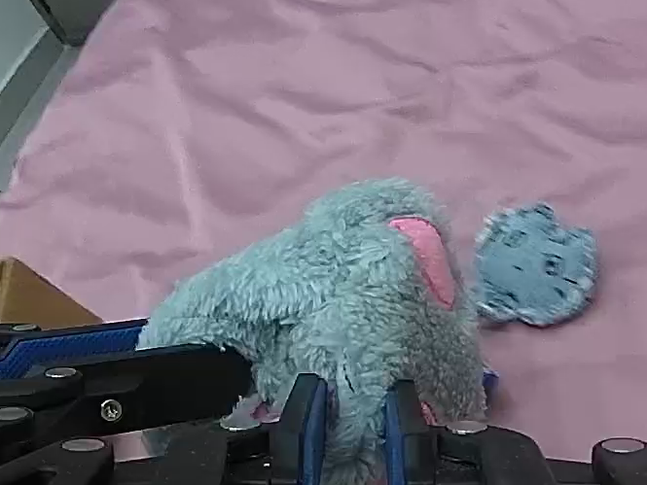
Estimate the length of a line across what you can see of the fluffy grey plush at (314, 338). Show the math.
Real size ≈ 5.8 cm
Edge pixels: (272, 236), (374, 483)
Size in the image = √((374 - 272)² + (483 - 236)²) = 267 px
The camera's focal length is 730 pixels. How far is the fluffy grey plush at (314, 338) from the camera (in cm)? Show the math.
Distance from the camera = focal length · real size / size in the image = 730 · 5.8 / 267 = 15.9 cm
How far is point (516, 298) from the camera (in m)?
0.317
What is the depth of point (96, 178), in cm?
51.8
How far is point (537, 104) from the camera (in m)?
0.399
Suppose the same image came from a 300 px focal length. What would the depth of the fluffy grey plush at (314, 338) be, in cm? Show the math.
Distance from the camera = focal length · real size / size in the image = 300 · 5.8 / 267 = 6.5 cm
